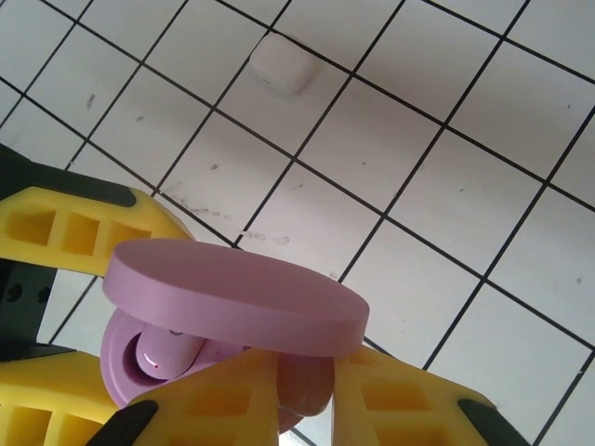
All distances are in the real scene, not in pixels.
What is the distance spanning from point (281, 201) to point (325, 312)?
0.277 m

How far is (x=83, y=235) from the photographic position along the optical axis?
0.099m

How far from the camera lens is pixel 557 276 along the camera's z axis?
0.304 m

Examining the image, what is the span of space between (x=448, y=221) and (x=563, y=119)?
0.445 ft

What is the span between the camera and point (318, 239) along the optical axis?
1.103 feet

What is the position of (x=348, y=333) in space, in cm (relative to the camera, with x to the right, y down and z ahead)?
(1.0, 2.1, 7.4)

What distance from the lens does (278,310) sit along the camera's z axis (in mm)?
66

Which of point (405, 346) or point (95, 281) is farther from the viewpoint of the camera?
point (95, 281)

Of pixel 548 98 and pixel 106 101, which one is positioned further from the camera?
pixel 106 101

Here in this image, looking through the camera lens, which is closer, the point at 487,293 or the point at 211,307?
the point at 211,307

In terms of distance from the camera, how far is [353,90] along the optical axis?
351 millimetres

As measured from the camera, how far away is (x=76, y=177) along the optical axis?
0.319 feet

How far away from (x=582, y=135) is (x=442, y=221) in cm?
14.1

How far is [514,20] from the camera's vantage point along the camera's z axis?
0.338m

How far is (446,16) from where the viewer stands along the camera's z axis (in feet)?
1.140

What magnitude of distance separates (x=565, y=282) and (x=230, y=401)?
33.1 cm

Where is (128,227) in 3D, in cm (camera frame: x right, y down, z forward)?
(-4.7, 0.0, 10.1)

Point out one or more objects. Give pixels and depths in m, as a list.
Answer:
- earbud (169,353): 0.088 m
